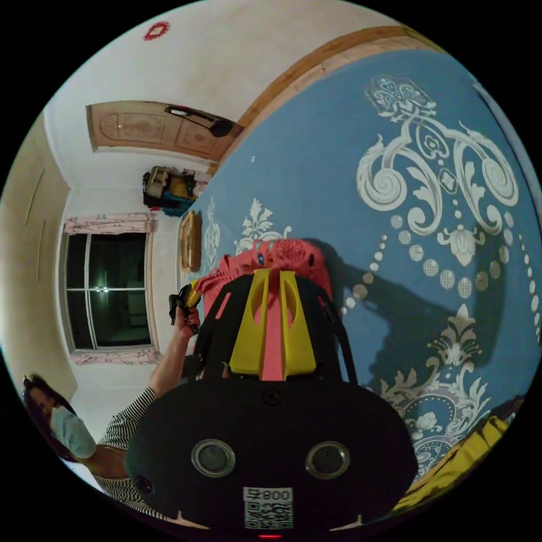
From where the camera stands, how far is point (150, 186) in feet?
9.747

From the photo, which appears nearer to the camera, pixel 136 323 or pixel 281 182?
pixel 281 182

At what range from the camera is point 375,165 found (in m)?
0.266

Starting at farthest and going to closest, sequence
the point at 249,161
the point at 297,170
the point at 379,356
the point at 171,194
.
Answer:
the point at 171,194, the point at 249,161, the point at 297,170, the point at 379,356

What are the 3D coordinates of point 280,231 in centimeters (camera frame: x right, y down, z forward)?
(2.1, -15.5, 53.0)

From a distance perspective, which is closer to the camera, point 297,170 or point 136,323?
point 297,170

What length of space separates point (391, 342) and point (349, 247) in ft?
0.774

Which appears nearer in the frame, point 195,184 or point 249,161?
point 249,161

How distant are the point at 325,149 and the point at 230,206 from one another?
623 millimetres

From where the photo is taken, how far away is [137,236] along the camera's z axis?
4036mm

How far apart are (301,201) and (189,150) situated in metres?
4.449

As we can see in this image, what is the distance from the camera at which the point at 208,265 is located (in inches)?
46.29

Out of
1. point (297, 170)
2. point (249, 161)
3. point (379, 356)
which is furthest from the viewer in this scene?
point (249, 161)

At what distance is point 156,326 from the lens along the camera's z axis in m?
4.227

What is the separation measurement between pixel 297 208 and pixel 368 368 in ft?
1.594

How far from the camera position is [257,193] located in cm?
62.7

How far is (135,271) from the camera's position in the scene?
4.116 m

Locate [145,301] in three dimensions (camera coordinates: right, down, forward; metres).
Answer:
(-4.303, 0.805, 4.237)

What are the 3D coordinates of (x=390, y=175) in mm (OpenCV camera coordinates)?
(251, -220, 245)

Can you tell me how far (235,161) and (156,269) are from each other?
16.425ft

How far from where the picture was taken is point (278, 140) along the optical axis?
19.81 inches

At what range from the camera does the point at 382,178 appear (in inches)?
10.28

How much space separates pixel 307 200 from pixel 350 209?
14.7cm
